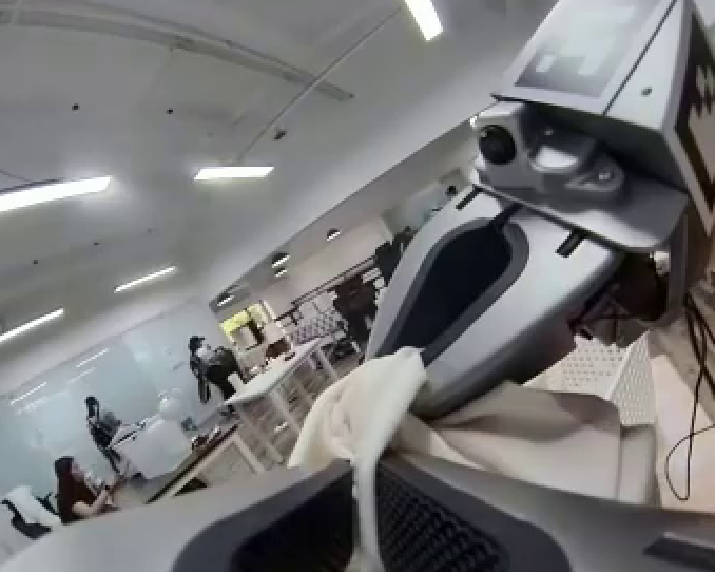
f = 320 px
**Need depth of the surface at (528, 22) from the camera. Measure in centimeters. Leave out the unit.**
310.8

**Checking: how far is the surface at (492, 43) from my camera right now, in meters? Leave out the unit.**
3.375

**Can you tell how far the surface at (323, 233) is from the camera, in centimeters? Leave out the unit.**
580.3

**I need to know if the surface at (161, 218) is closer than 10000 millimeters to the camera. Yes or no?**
Yes

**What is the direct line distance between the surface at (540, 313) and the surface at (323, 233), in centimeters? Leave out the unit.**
582.9

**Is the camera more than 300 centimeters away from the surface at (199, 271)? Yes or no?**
Yes

